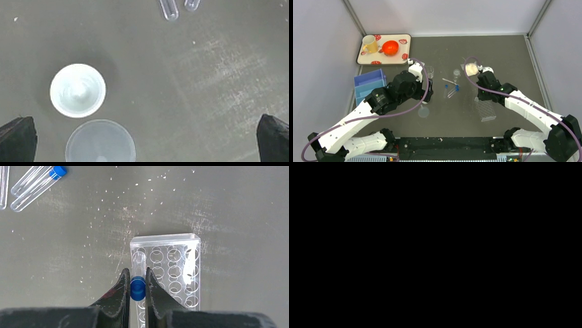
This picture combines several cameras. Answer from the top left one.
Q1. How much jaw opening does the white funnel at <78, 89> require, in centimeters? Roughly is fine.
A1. roughly 5 centimeters

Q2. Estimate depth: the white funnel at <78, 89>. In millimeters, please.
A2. roughly 341 millimeters

